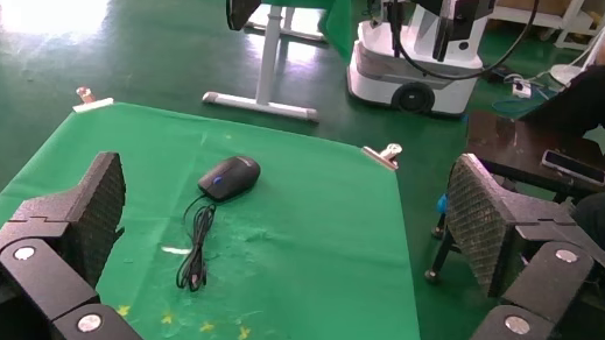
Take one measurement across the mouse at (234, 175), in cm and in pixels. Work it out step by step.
True size ≈ 9.3 cm
Opposite edges: (205, 195), (255, 162)
Size in the image = √((255 − 205)² + (195 − 162)²) = 60 px
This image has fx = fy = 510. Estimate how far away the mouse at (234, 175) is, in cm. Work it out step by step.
Depth = focal length × true size / size in the image = 510 × 9.3 / 60 = 79.0 cm
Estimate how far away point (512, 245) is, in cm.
11.9
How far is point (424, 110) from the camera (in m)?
2.376
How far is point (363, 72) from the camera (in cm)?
230.8
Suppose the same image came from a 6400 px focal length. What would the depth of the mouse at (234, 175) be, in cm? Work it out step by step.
Depth = focal length × true size / size in the image = 6400 × 9.3 / 60 = 992.0 cm
